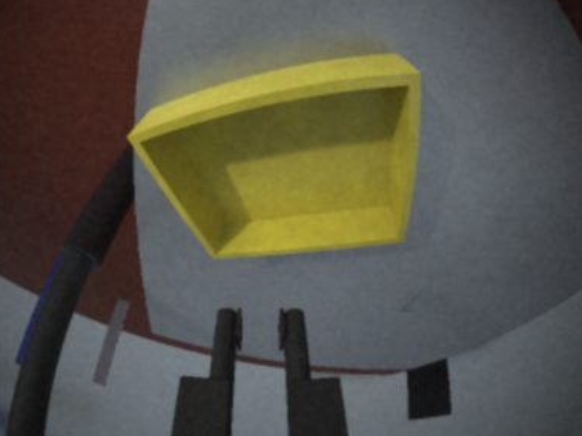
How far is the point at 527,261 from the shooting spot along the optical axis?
1.212 feet

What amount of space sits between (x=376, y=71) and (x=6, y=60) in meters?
1.409

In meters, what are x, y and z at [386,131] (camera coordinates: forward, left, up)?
(0.213, -0.082, 0.074)

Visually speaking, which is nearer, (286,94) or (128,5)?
(286,94)

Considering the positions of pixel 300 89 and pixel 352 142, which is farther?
pixel 352 142

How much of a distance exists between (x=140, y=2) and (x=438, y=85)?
2.769ft

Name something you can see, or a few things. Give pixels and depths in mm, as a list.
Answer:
- tray [291,157]: 239 mm

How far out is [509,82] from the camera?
0.161m

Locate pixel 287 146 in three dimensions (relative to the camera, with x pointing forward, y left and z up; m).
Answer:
(0.230, 0.002, 0.062)

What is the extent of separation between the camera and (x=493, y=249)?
1.119 ft

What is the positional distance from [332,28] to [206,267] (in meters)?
0.364

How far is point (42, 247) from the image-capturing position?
1.655m

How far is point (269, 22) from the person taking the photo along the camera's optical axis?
15.2cm

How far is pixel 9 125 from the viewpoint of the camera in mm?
754

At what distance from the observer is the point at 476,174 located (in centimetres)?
24.1

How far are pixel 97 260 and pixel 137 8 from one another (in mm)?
738

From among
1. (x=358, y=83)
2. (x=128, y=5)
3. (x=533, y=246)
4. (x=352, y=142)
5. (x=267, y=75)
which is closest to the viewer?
(x=358, y=83)

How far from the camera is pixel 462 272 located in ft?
1.286
